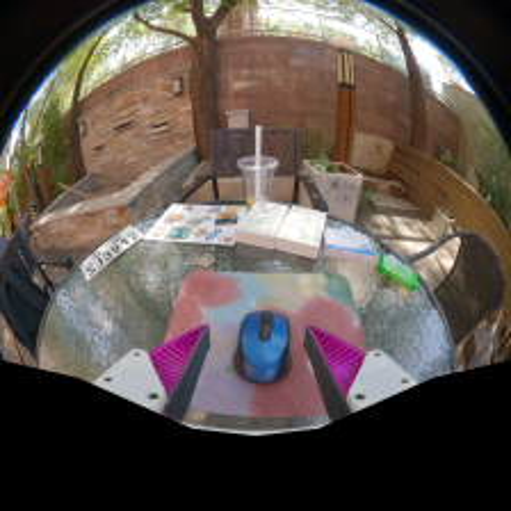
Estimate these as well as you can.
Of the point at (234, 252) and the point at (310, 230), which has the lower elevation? point at (234, 252)
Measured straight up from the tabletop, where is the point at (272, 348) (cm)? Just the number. 3.7
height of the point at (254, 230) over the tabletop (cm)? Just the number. 2.8
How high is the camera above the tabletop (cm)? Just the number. 22.8
